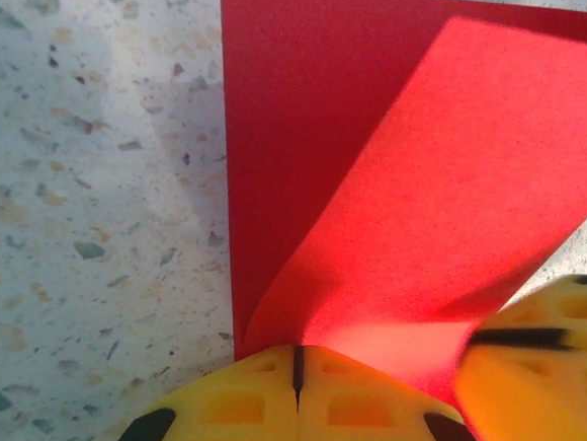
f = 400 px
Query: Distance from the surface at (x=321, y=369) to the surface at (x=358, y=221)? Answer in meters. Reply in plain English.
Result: Straight line: 0.033 m.
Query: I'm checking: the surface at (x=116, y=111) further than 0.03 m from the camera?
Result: Yes.
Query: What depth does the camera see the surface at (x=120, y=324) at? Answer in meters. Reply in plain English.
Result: 0.068 m, roughly.
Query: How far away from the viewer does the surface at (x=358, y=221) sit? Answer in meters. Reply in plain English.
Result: It's about 0.089 m away.
